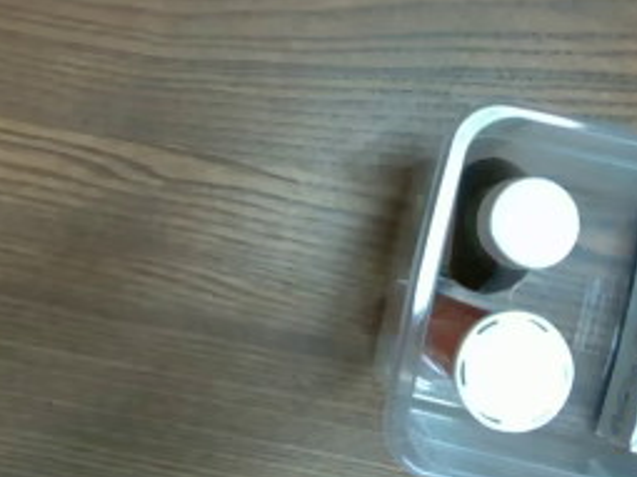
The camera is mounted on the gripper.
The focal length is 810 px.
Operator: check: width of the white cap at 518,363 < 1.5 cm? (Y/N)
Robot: N
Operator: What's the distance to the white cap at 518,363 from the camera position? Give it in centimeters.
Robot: The depth is 23.1 cm.
